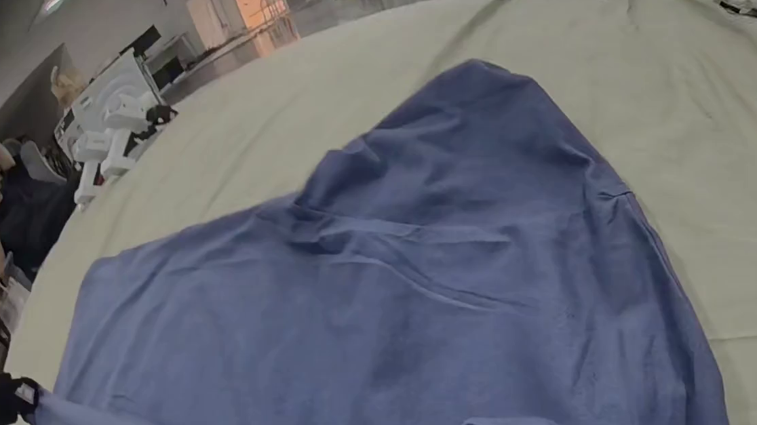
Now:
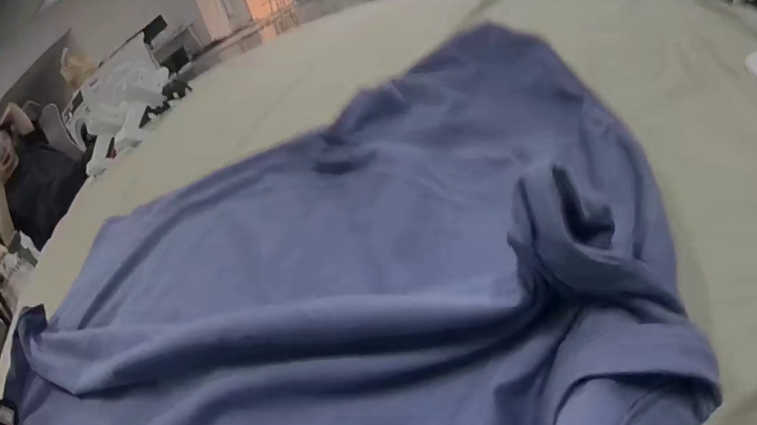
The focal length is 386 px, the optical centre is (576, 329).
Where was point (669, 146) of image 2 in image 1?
[685, 217]
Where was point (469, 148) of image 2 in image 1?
[454, 229]
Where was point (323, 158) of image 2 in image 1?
[293, 237]
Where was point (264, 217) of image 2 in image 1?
[237, 305]
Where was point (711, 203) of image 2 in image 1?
[735, 296]
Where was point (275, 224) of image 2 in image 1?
[248, 316]
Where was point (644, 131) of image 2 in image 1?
[655, 198]
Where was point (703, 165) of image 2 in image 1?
[725, 243]
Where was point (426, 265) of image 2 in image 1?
[412, 391]
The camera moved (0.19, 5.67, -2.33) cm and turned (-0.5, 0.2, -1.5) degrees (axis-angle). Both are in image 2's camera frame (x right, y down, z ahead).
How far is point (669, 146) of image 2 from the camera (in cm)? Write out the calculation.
In image 1: (685, 217)
Lens distortion: too large to triangulate
Estimated depth ≈ 23.1 cm
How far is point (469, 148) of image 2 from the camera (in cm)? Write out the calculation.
In image 1: (454, 229)
Lens distortion: too large to triangulate
Estimated depth ≈ 22.3 cm
